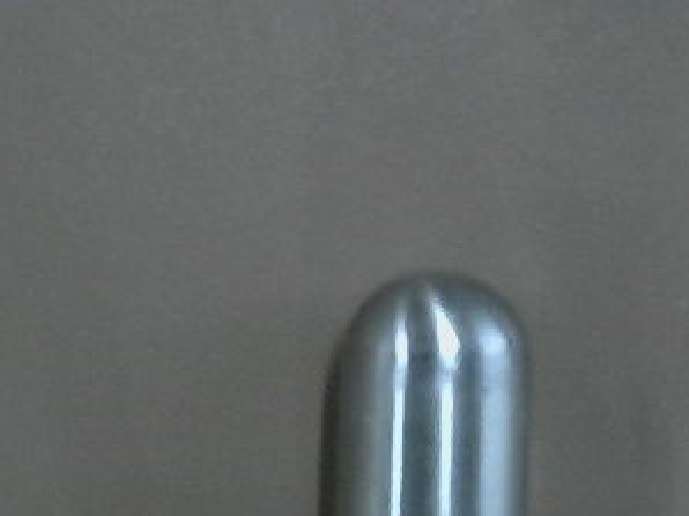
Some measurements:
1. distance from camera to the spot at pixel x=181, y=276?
About 14.6 cm from the camera.
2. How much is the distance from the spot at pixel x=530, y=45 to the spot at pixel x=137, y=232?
I get 6.0 cm.
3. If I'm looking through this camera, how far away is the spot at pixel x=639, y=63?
Approximately 15.0 cm.
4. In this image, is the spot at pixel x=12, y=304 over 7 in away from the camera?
No
